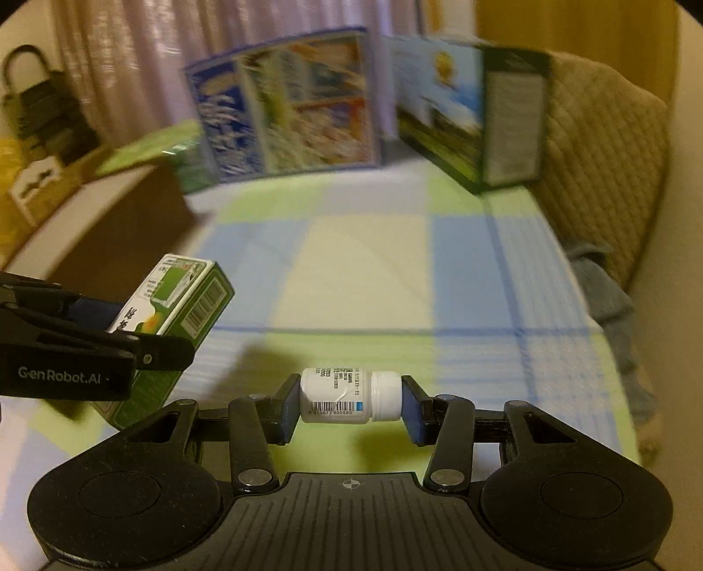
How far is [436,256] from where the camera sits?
33.0 centimetres

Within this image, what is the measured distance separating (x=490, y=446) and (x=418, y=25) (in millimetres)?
1383

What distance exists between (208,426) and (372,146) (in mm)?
458

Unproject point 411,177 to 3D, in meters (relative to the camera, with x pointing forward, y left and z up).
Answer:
(0.446, -0.086, 0.182)

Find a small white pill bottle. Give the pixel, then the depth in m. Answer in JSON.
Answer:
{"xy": [347, 395], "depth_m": 0.130}

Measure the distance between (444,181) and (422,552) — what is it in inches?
18.20

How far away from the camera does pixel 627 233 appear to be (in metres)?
0.536

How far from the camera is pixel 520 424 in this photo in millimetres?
74

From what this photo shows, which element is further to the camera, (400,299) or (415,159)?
(415,159)

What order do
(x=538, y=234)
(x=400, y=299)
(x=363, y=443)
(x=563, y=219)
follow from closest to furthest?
(x=363, y=443)
(x=400, y=299)
(x=538, y=234)
(x=563, y=219)

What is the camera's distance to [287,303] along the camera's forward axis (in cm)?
31.3

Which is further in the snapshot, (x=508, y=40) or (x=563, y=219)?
(x=563, y=219)

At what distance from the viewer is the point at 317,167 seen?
19.12 inches

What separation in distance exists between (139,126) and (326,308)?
1754mm

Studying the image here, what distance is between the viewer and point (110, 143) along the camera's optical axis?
1.340 meters

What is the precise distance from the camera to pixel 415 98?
0.431m

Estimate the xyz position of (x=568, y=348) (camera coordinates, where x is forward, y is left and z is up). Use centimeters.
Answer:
(23.7, -18.5, -3.8)

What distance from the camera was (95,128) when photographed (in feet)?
4.162

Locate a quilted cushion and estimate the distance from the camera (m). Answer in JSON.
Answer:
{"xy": [602, 167], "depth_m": 0.466}
